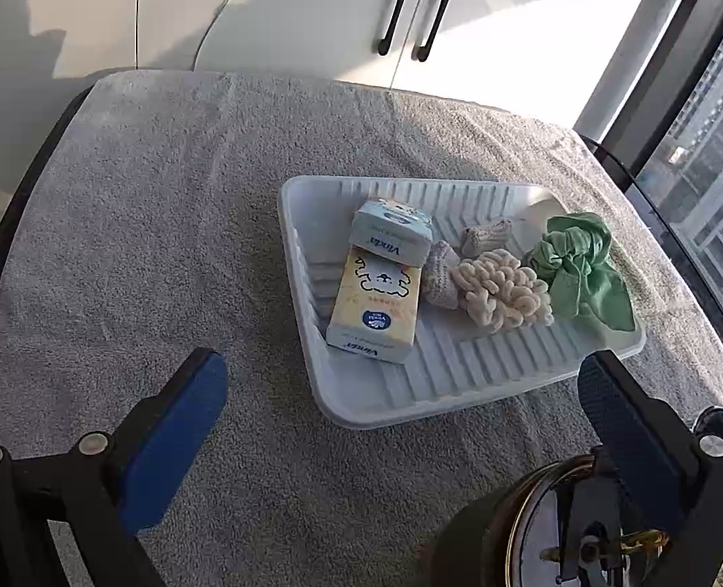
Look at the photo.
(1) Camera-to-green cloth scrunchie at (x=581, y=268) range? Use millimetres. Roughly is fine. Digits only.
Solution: 316
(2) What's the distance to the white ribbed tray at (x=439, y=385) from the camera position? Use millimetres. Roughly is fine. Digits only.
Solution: 271
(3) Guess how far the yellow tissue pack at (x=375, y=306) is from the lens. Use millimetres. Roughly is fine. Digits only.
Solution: 264
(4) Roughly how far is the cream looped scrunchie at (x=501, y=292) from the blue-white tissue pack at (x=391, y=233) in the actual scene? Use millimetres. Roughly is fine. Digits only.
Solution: 90
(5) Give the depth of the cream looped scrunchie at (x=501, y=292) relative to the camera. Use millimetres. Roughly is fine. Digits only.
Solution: 290
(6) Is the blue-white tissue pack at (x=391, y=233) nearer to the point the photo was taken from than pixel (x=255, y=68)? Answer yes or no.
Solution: Yes
